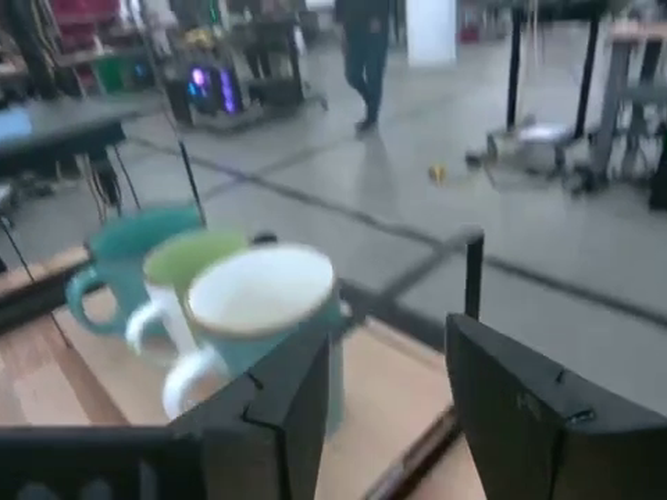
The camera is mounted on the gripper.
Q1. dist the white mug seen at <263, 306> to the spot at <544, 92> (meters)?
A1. 4.63 m.

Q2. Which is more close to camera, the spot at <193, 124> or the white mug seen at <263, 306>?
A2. The white mug seen at <263, 306>.

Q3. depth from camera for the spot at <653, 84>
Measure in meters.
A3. 2.37 m.

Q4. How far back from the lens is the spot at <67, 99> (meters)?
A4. 1.22 m.

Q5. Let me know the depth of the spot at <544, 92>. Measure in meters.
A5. 4.15 m.

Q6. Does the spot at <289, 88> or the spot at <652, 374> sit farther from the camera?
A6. The spot at <289, 88>.

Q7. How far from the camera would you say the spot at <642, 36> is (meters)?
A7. 2.26 m.

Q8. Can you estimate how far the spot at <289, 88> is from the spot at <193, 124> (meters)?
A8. 1.12 m.

